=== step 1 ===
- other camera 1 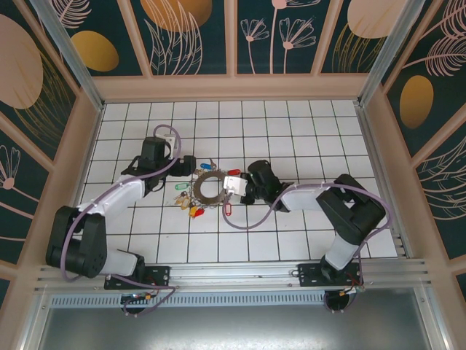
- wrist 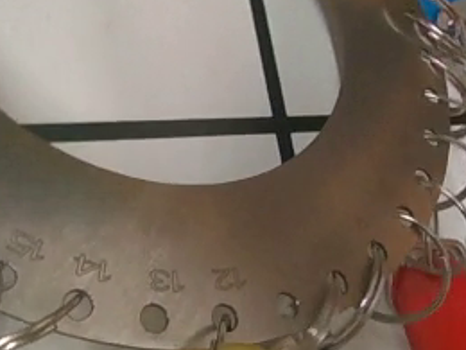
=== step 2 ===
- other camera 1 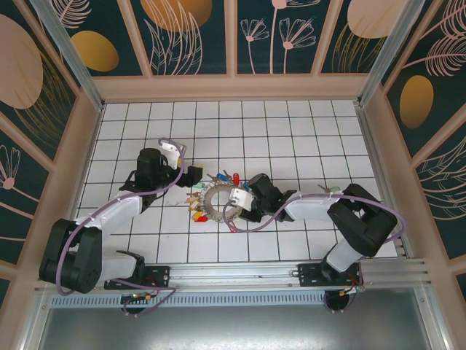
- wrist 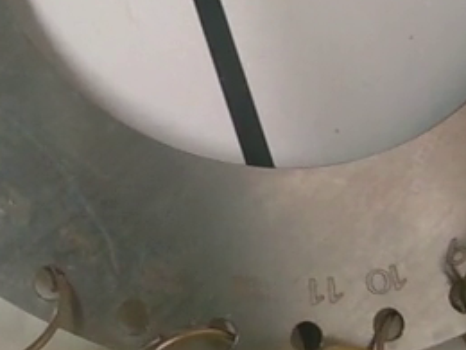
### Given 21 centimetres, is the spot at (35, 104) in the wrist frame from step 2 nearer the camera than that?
Yes.

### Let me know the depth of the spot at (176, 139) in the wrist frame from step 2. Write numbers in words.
Ten centimetres.

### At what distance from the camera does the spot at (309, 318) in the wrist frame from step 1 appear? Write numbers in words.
Thirteen centimetres.

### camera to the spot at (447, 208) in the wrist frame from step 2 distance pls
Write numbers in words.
Eleven centimetres.

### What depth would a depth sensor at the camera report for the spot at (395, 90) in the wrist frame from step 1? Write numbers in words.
Seventeen centimetres.

